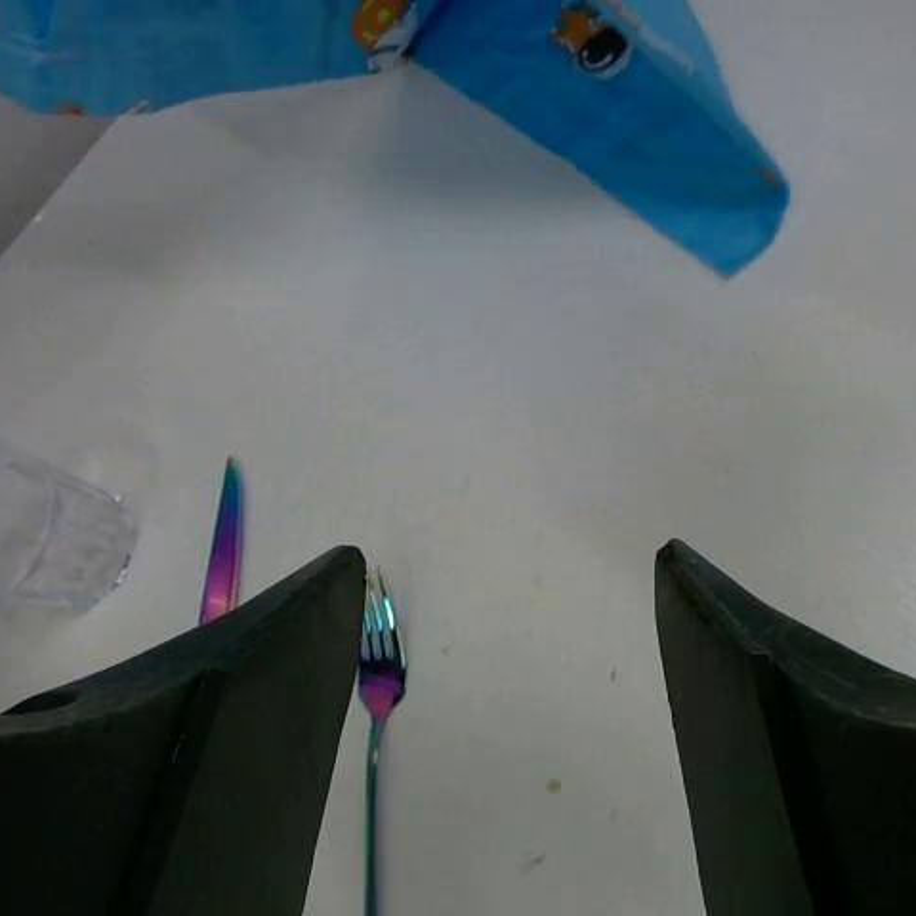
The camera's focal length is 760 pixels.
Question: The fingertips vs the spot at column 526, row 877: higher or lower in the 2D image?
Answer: higher

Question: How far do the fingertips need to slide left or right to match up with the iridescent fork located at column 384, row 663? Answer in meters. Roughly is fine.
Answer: left 0.06 m

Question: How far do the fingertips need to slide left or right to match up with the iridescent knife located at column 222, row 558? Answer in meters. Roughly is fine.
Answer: left 0.15 m

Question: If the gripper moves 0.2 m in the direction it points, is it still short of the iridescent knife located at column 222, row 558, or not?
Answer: no

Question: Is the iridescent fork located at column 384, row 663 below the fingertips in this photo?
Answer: yes

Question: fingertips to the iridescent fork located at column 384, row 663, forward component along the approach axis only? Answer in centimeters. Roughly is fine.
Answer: approx. 6 cm

